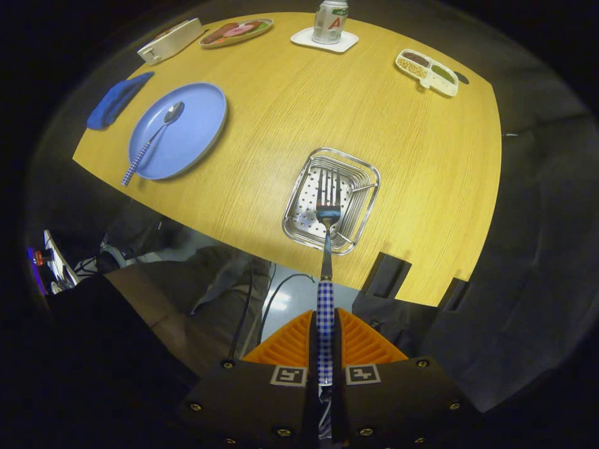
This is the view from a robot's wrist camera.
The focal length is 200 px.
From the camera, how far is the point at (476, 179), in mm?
265 millimeters.
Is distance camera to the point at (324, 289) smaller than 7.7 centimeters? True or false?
False.
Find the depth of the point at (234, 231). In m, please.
0.304 meters.
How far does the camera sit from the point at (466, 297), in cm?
26.4 centimeters.
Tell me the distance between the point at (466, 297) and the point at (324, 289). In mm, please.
332 millimeters.
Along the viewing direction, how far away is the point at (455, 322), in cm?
41.1 centimeters.
